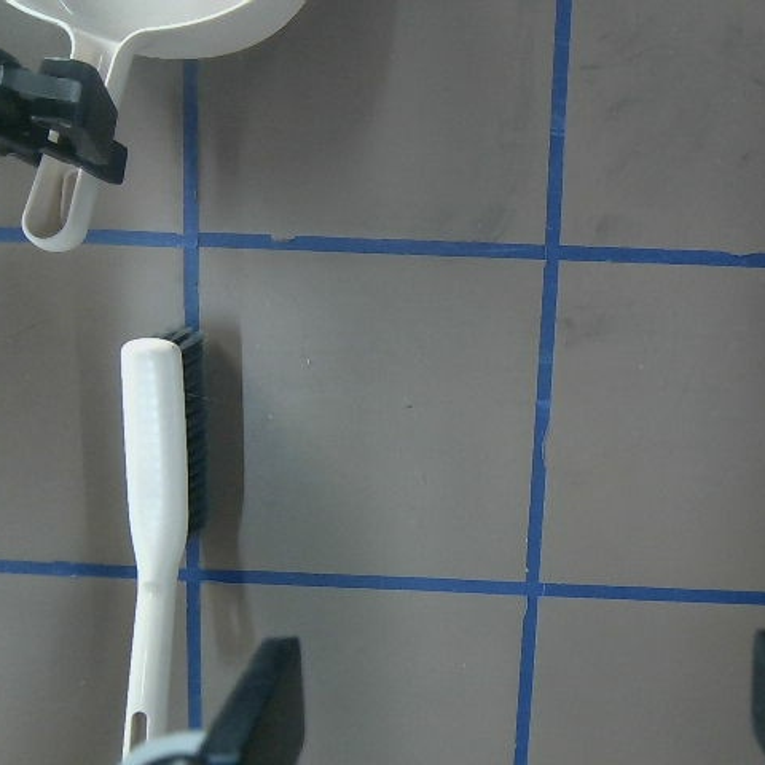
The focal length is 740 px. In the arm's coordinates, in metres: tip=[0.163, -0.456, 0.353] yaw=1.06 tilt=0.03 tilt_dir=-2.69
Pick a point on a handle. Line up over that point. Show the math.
Handle: pixel (62, 195)
Going straight down, the gripper lands at: (499, 425)
Offset right in the picture ≈ -0.230 m
Offset up in the picture ≈ 0.143 m
Picture right, in the arm's axes = (cos(yaw), sin(yaw)) = (cos(1.06), sin(1.06)) = (0.489, 0.872)
Picture up, in the arm's axes = (-sin(yaw), cos(yaw)) = (-0.872, 0.489)
Move = offset right * picture right + offset up * picture up = -0.230 * (0.489, 0.872) + 0.143 * (-0.872, 0.489) = (-0.237, -0.131) m
New position = tip + move = (0.163, -0.456) + (-0.237, -0.131) = (-0.074, -0.587) m
Distance to move = sqrt((-0.237)^2 + (-0.131)^2) = 0.271 m
Lined up before the move (within 0.02 m)? 0.271 >= 0.02, so no
